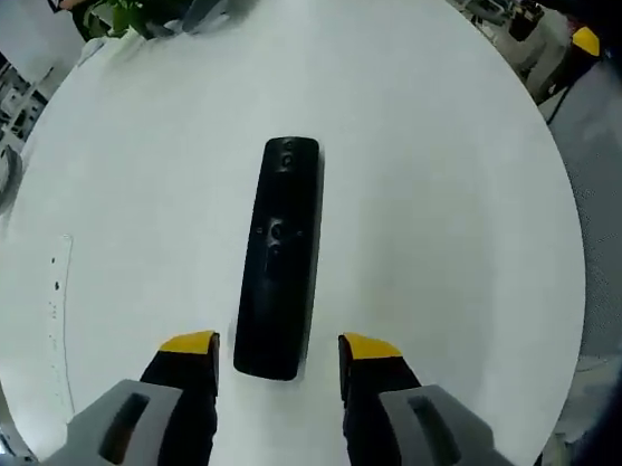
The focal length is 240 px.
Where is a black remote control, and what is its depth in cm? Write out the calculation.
Position in the image: (280, 254)
Edges: (245, 253), (316, 262)
Size in pixels = √((316 − 245)² + (262 − 253)²) = 72 px
Actual size ≈ 4.1 cm
Distance from the camera = focal length × actual size / size in pixels = 240 × 4.1 / 72 = 13.7 cm
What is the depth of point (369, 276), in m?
0.131
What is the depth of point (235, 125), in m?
0.185
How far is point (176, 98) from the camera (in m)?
0.215
